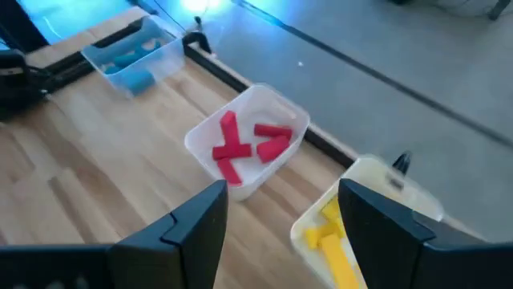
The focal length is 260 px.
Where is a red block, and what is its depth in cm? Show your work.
Position in the image: (269, 148)
Edge pixels: (258, 154), (288, 143)
Apparent span = sqrt((288 - 258)**2 + (154 - 143)**2) = 32 px
Physical span ~ 6.2 cm
Distance = focal length * physical span / apparent span = 260 * 6.2 / 32 = 50.4 cm
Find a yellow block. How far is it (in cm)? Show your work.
Position in the image: (345, 277)
Edge pixels: (329, 267), (348, 259)
Apparent span = sqrt((348 - 329)**2 + (267 - 259)**2) = 21 px
Physical span ~ 3.1 cm
Distance = focal length * physical span / apparent span = 260 * 3.1 / 21 = 38.4 cm
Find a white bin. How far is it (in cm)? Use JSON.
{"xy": [260, 107], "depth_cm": 55.7}
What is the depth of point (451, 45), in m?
2.156
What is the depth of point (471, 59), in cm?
206.6
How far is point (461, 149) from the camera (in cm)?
159.1
